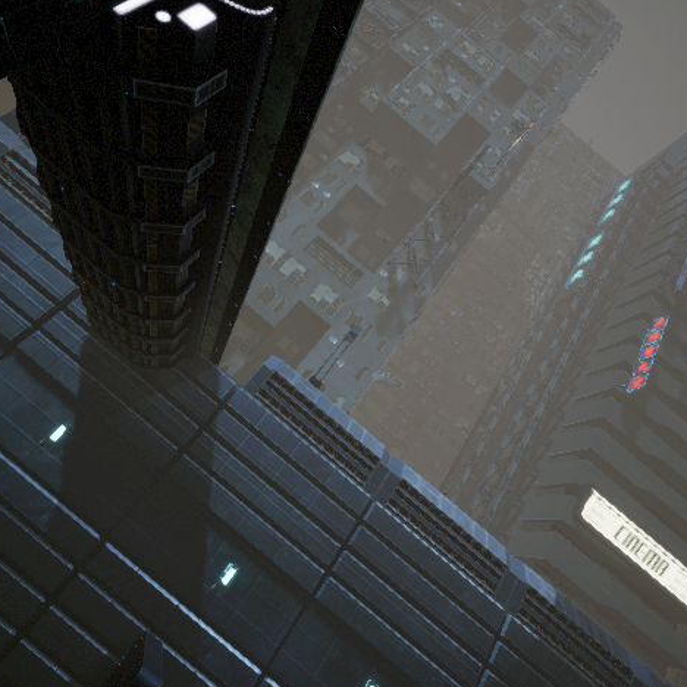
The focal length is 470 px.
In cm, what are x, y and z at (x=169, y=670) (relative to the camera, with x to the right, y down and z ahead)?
(-474, 885, 1243)

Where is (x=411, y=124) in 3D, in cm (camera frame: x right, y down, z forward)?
(561, -1841, 3990)

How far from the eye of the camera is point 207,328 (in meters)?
14.1

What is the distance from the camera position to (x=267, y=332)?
33.7 meters

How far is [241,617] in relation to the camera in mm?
13668

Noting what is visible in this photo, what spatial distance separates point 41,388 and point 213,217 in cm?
960

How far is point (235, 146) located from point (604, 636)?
21.4 m

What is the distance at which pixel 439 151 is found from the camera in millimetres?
44381

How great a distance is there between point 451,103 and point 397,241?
1276 cm

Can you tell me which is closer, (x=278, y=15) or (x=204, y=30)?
(x=204, y=30)

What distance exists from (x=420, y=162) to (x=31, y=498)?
3891cm

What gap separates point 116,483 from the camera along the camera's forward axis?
13.6m

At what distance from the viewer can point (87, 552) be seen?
12642mm

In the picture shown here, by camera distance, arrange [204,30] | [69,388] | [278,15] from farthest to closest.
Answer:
[69,388]
[278,15]
[204,30]

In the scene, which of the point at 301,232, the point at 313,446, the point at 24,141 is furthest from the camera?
the point at 301,232

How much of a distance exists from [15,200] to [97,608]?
1311 cm

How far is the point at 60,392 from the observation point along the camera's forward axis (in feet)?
45.4

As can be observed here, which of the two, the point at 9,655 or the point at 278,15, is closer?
the point at 278,15

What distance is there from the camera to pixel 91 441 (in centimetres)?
1373

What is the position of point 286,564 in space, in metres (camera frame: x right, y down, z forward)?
(-1.78, 6.81, 14.41)

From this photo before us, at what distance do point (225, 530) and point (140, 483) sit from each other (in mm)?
2973

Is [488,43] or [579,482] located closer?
[579,482]

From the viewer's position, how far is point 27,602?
11757 millimetres
